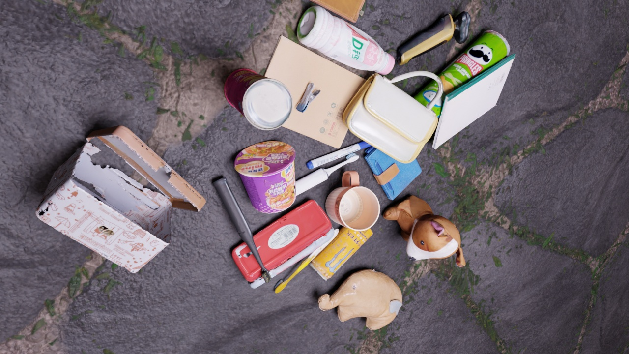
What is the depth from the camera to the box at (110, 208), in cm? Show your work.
Edge pixels: (67, 159), (164, 247)
Real size across the view ≈ 20.2 cm
Apparent size = √((164 − 67)² + (247 − 159)²) = 131 px
Focal length ≈ 450 px
Depth = focal length × real size / apparent size = 450 × 20.2 / 131 = 69.4 cm
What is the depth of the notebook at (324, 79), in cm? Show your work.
Edge pixels: (265, 72), (347, 105)
Real size across the view ≈ 16.6 cm
Apparent size = √((347 − 265)² + (105 − 72)²) = 88 px
Depth = focal length × real size / apparent size = 450 × 16.6 / 88 = 84.9 cm
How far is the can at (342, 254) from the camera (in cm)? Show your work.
Edge pixels: (369, 228), (322, 278)
Real size across the view ≈ 14.8 cm
Apparent size = √((369 − 322)² + (278 − 228)²) = 69 px
Depth = focal length × real size / apparent size = 450 × 14.8 / 69 = 96.5 cm
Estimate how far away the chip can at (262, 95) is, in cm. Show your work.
Edge pixels: (232, 71), (285, 121)
Real size across the view ≈ 11.1 cm
Apparent size = √((285 − 232)² + (121 − 71)²) = 73 px
Depth = focal length × real size / apparent size = 450 × 11.1 / 73 = 68.4 cm
